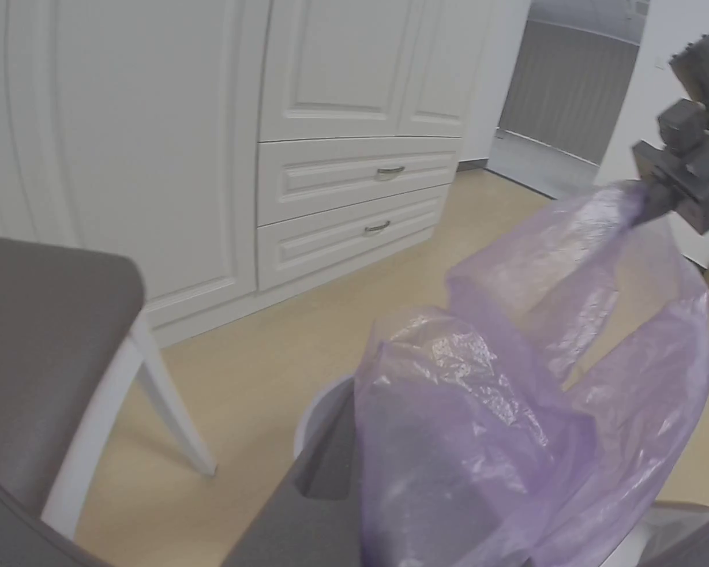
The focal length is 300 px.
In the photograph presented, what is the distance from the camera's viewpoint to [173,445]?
1.619 feet

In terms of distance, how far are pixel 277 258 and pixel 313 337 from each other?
0.709 feet

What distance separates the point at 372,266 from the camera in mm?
1025

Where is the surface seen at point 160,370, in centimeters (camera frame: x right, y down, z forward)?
(-20.2, 9.6, 28.5)

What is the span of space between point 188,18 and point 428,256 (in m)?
1.02

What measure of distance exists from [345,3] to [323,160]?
0.33m

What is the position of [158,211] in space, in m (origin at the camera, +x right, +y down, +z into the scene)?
(-0.343, -0.113, 0.460)

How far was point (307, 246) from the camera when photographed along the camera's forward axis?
0.76 meters

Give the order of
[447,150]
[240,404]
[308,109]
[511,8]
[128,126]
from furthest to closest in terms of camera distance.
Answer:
[511,8], [447,150], [240,404], [308,109], [128,126]

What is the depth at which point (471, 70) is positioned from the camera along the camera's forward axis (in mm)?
765

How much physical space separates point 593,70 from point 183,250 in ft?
22.05

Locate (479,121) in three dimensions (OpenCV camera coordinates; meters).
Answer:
(0.978, -1.247, 1.997)

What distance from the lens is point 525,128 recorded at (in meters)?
4.82

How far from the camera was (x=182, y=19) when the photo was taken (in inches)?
11.52

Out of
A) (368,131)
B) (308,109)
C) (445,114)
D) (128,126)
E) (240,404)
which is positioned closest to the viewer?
(128,126)

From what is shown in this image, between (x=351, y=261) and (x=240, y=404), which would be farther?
(x=351, y=261)

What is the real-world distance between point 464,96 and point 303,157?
0.63 metres

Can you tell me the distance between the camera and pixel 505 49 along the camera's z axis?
1.66m

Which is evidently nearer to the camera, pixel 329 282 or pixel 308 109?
pixel 308 109

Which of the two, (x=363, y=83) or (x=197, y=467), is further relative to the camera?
(x=363, y=83)

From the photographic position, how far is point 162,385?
0.954 ft

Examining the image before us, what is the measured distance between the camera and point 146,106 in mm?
346

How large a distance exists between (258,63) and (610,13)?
18.266 feet
